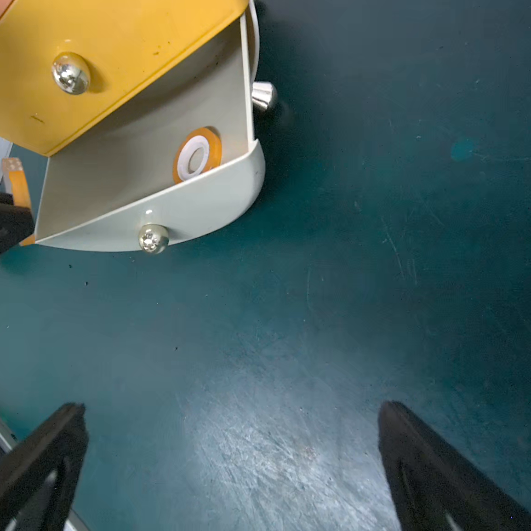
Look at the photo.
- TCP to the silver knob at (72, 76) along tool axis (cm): 16
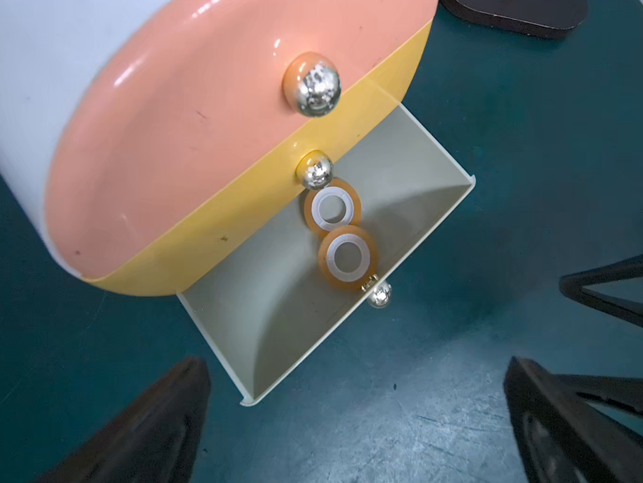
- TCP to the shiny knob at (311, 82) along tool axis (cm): 6
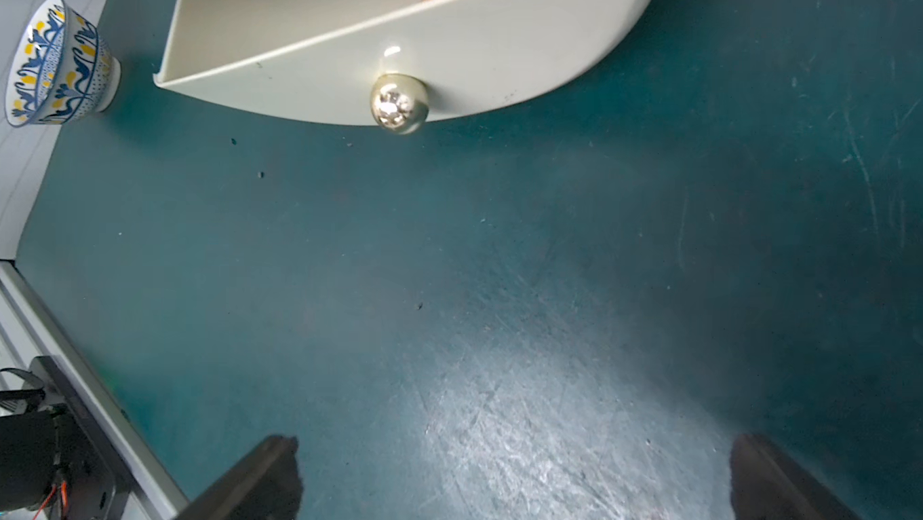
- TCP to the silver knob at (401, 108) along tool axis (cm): 11
